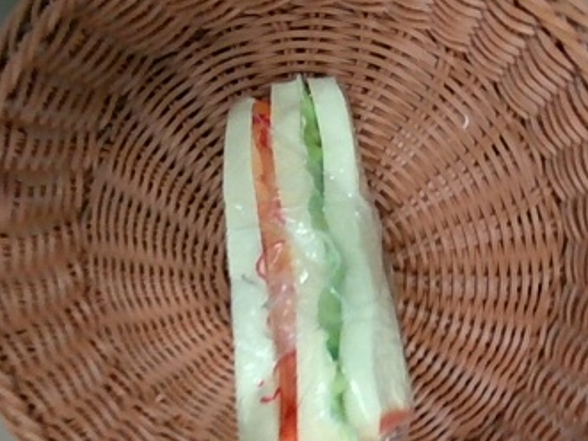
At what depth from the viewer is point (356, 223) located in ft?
0.81

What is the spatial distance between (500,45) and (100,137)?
17.5cm

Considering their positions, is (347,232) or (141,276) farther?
(141,276)

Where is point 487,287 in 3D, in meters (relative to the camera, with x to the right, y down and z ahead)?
(0.084, 0.029, 0.292)

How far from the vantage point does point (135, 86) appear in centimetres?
31.0

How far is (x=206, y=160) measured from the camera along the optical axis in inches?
12.19

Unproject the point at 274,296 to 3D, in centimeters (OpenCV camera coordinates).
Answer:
(-0.6, 2.6, 23.9)

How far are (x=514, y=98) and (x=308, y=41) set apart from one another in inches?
3.40

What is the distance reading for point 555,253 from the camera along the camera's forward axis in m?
0.28

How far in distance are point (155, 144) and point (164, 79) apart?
0.03m

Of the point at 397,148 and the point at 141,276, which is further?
the point at 141,276

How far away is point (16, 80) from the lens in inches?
11.01

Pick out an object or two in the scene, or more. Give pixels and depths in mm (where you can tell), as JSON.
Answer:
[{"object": "clear-wrapped triangular sandwich", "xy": [304, 288]}, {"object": "round reddish-brown wicker basket", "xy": [567, 187], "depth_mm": 272}]

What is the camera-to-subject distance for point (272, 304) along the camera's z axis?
0.784 ft

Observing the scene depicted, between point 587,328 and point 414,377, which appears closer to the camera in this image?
point 587,328

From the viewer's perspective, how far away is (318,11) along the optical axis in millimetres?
290

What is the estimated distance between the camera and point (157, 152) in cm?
31.5

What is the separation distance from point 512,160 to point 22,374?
9.15 inches
